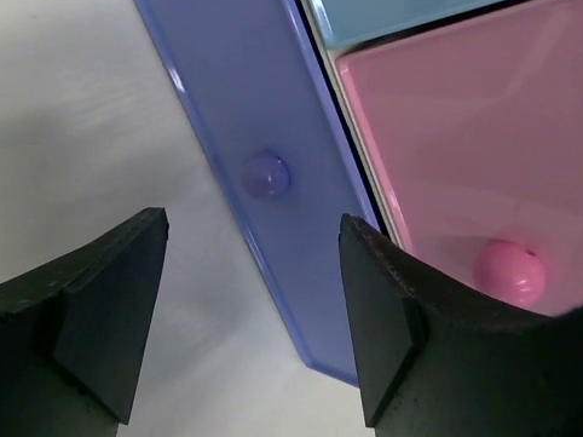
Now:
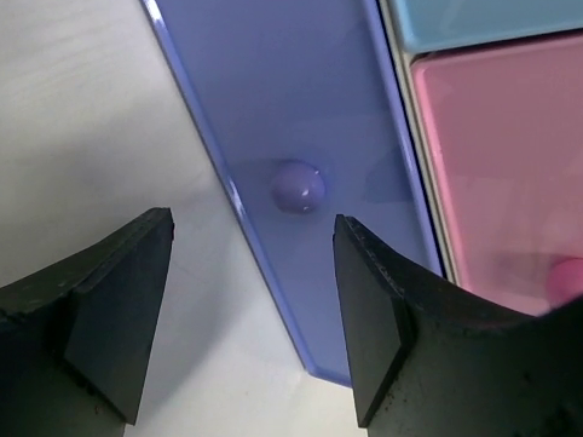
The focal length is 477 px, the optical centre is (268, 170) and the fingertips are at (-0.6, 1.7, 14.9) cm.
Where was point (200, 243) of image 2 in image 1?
[196, 237]
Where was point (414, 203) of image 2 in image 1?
[352, 185]
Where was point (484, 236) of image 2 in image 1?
[424, 220]
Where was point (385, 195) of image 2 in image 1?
[332, 179]
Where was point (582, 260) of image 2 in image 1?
[507, 243]
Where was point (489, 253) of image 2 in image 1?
[430, 236]
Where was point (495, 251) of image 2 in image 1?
[434, 234]
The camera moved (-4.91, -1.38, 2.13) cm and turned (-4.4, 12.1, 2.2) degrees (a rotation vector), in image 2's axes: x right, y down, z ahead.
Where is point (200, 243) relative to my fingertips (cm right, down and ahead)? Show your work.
Same point in image 1: (196, 237)
Lens distortion: small
Corrected for the turn = (196, 237) rotated by (4.4, -12.1, -2.2) degrees = (91, 207)
Parallax in x = 91 − 200 = -109 px
Pixels from centre = 91 − 268 = -177 px
Depth = (focal length × move right − pixels from centre × move ahead) ÷ parallax = (477 × (-4.91) − (-177) × 2.13) ÷ (-109) = (-2342.07 − (-377.01)) ÷ (-109) = -1965.06 ÷ (-109) = 18.0 cm
Right of the camera = (x − centre x) × depth ÷ focal length = (200 − 268) × 18.0 ÷ 477 = -2.6 cm
Down from the camera = (y − centre y) × depth ÷ focal length = (243 − 170) × 18.0 ÷ 477 = 2.8 cm
Offset = (right, down, depth) − fingertips = (-2.6, 2.8, 18.0) − (-0.6, 1.7, 14.9) = (-2.0, 1.1, 3.1) cm
Between the fingers? no
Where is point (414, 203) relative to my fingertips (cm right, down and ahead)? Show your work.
Same point in image 1: (352, 185)
Lens distortion: small
Corrected for the turn = (352, 185) rotated by (4.4, -12.1, -2.2) degrees = (250, 147)
Parallax in x = 250 − 414 = -164 px
Pixels from centre = 250 − 268 = -18 px
Depth = (focal length × move right − pixels from centre × move ahead) ÷ parallax = (477 × (-4.91) − (-18) × 2.13) ÷ (-164) = (-2342.07 − (-38.34)) ÷ (-164) = -2303.73 ÷ (-164) = 14.0 cm
Right of the camera = (x − centre x) × depth ÷ focal length = (414 − 268) × 14.0 ÷ 477 = 4.3 cm
Down from the camera = (y − centre y) × depth ÷ focal length = (203 − 170) × 14.0 ÷ 477 = 1.0 cm
Offset = (right, down, depth) − fingertips = (4.3, 1.0, 14.0) − (-0.6, 1.7, 14.9) = (4.9, -0.7, -0.9) cm
Between the fingers? maybe
